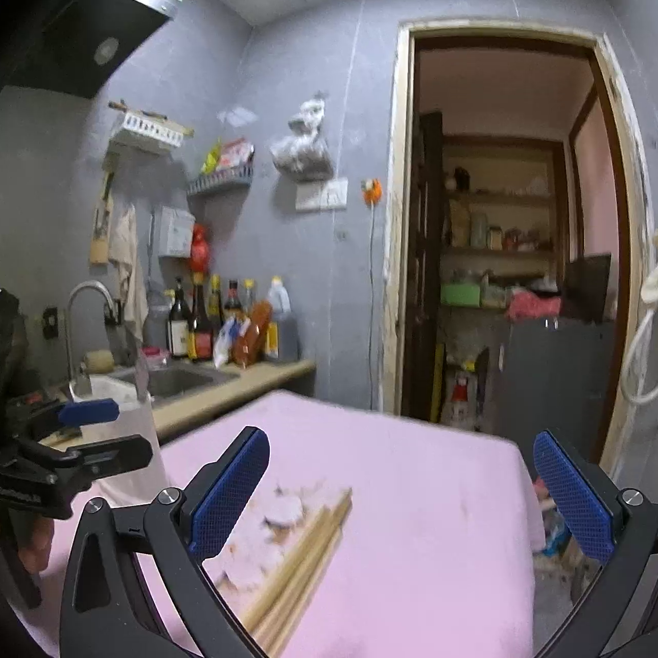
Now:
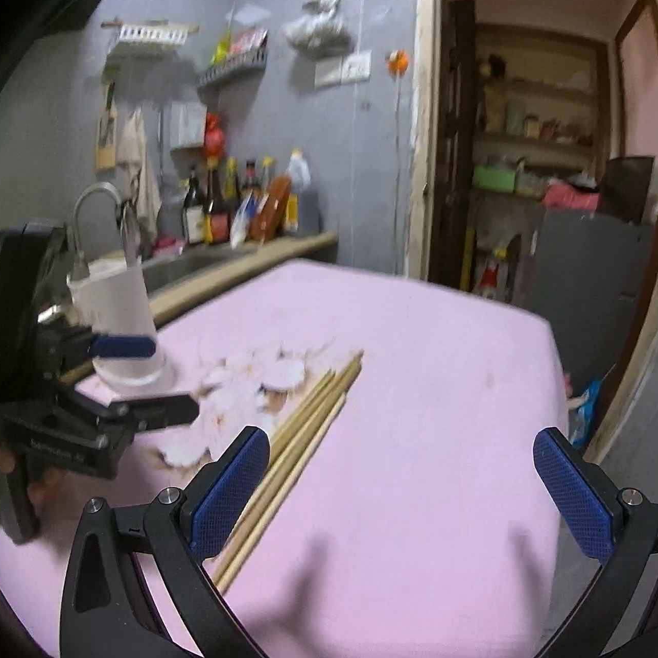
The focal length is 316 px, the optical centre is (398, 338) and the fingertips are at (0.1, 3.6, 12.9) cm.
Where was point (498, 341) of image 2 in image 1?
[471, 469]
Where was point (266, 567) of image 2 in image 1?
out of view
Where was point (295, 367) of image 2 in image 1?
[293, 503]
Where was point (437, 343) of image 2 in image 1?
[417, 479]
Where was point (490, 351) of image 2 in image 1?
[464, 480]
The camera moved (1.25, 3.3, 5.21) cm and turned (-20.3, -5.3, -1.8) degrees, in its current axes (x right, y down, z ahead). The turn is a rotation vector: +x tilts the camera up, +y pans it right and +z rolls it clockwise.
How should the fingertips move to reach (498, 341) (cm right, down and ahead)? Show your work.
In image 1: (471, 469)
Lens distortion: too large to triangulate
Depth ~ 35.6 cm
Right of the camera ~ 11.8 cm
Down from the camera ~ 0.4 cm
From the fingertips = (right, down, depth) - fingertips = (11.8, 0.4, 35.6) - (0.1, 3.6, 12.9) = (11.7, -3.2, 22.7) cm
Between the fingers? no
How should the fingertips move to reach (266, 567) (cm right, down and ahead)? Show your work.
In image 1: out of view, so can't triangulate
Depth ~ 12.9 cm
Right of the camera ~ -7.3 cm
Down from the camera ~ 12.7 cm
From the fingertips = (right, down, depth) - fingertips = (-7.3, 12.7, 12.9) - (0.1, 3.6, 12.9) = (-7.4, 9.1, 0.0) cm
Between the fingers? no
